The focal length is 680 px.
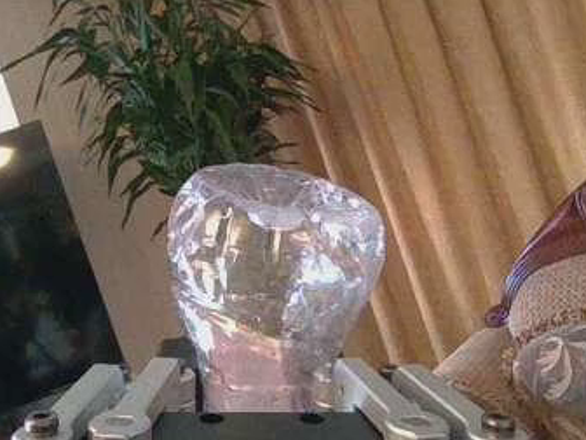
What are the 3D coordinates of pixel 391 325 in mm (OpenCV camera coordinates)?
(365, 398, 2658)

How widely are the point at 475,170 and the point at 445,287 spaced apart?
0.444m

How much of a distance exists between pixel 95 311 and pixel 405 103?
1.312 m

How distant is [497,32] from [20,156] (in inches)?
64.85

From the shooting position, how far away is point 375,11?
238.8 cm

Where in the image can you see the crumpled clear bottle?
(272, 254)

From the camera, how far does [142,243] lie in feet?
9.392

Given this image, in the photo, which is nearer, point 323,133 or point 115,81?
point 115,81

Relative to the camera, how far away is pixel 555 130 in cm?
214.3

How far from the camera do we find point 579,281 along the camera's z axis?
160.0 cm

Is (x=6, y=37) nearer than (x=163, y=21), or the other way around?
(x=163, y=21)

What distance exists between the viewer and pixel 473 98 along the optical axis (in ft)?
7.432

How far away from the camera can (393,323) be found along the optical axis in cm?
265.0

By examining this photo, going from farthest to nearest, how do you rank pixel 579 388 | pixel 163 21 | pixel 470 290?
1. pixel 470 290
2. pixel 163 21
3. pixel 579 388

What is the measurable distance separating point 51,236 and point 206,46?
2.927 ft

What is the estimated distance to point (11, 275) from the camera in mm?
2317

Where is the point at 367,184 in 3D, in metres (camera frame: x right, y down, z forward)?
(0.266, -0.133, 2.551)

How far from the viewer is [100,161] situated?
8.291 ft
